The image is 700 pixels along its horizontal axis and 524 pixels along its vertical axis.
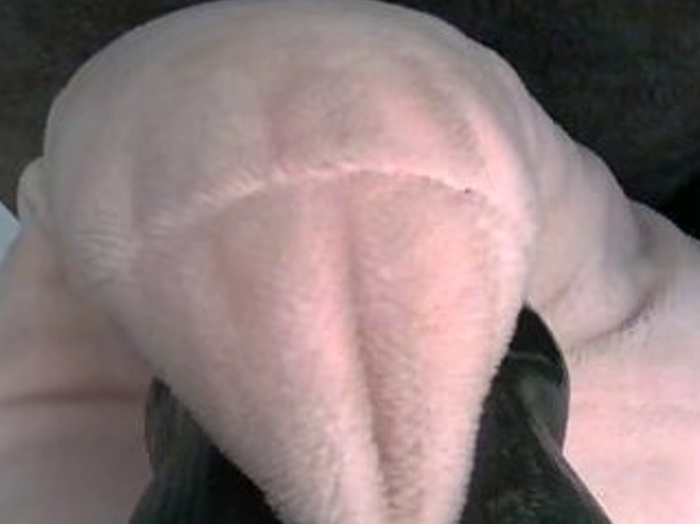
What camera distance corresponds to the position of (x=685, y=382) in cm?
12.8

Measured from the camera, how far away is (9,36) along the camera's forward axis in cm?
17.1

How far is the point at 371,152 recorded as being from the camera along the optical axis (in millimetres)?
62

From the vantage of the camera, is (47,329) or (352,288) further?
(47,329)

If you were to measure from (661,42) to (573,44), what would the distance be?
0.01m

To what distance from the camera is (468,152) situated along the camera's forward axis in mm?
65

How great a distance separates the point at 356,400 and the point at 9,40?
14.4 centimetres

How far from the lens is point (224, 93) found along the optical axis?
2.62 inches

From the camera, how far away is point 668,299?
0.14m

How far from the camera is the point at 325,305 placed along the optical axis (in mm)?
58

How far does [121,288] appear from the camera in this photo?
0.06m

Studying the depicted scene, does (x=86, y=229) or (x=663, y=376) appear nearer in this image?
(x=86, y=229)

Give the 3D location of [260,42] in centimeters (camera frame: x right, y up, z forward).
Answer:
(-0.7, 1.8, 7.3)

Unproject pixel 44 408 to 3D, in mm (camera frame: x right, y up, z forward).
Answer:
(-41, -20, 117)

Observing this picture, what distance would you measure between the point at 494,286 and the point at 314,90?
0.064ft

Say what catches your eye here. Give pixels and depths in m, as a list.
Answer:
- pillow (317, 211): 0.059 m

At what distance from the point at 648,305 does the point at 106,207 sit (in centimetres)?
9.7
